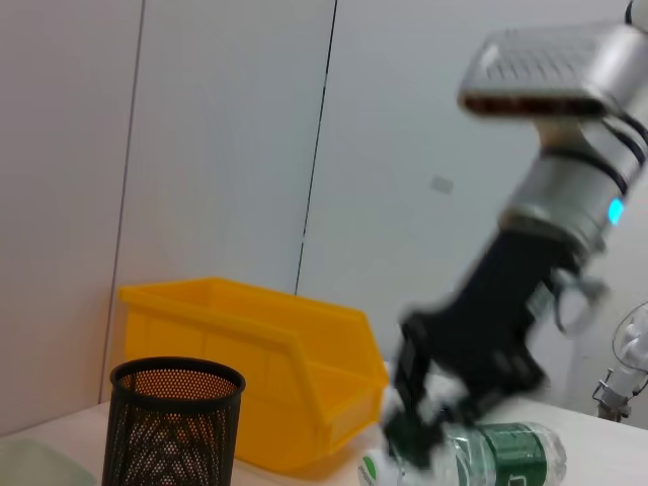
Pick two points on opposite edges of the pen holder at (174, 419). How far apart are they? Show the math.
Real span ≈ 7.5 cm
Opposite edges: (109, 418), (237, 429)
Span in the image = sqrt((237 - 109)^2 + (429 - 418)^2) = 128 px
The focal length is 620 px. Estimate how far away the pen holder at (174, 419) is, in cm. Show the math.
Depth = focal length * real span / span in the image = 620 * 7.5 / 128 = 36.3 cm
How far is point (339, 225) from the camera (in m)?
0.927
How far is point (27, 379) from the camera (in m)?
0.509
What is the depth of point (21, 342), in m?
0.497
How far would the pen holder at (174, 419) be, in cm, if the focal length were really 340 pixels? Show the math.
Depth = focal length * real span / span in the image = 340 * 7.5 / 128 = 19.9 cm
